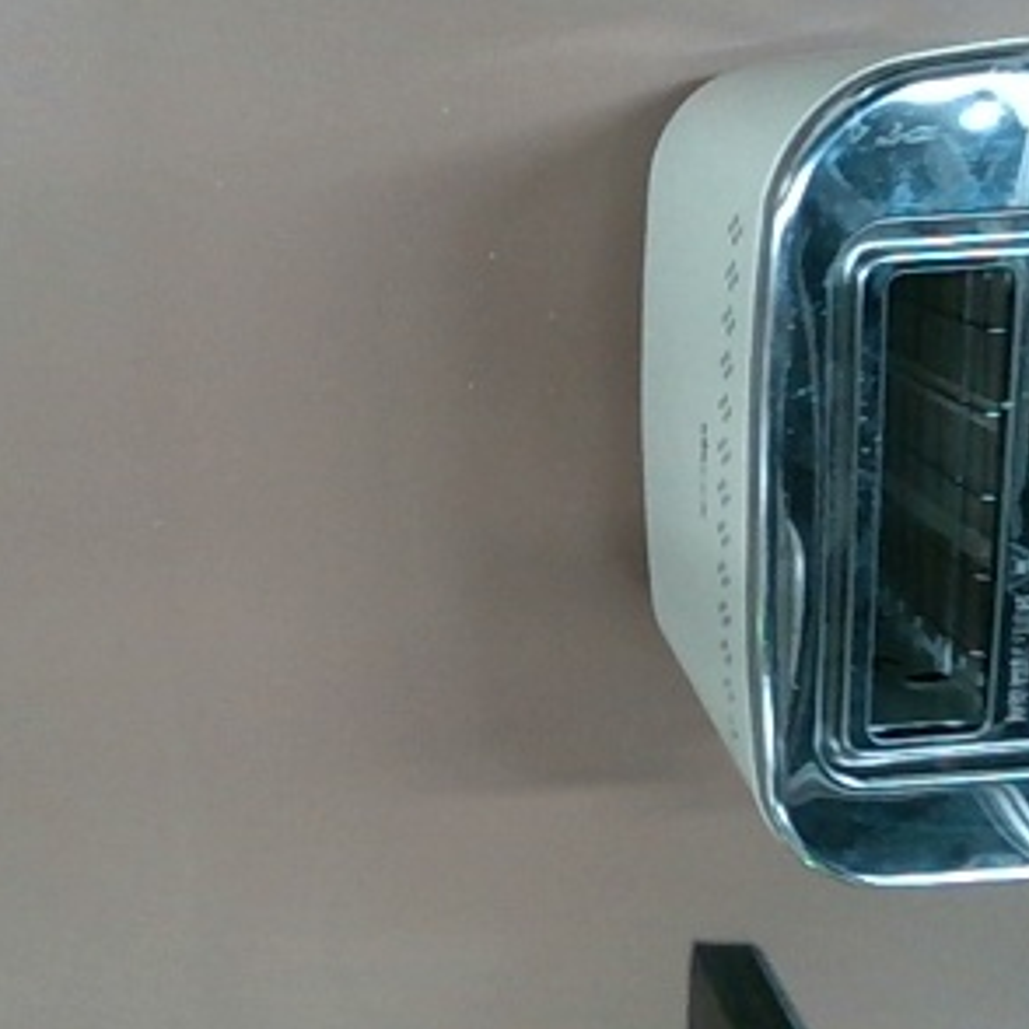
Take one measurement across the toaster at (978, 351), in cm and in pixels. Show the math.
Real size ≈ 24.7 cm
Endpoints: (978, 47), (978, 880)
Size in the image = 880 − 47 = 833 px
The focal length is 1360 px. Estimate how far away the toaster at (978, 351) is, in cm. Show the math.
Depth = focal length × real size ÷ size in the image = 1360 × 24.7 ÷ 833 = 40.3 cm
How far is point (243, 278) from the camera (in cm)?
53.3
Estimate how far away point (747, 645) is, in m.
0.401
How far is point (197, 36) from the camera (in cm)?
50.7
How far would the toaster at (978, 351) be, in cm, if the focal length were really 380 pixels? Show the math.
Depth = focal length × real size ÷ size in the image = 380 × 24.7 ÷ 833 = 11.3 cm
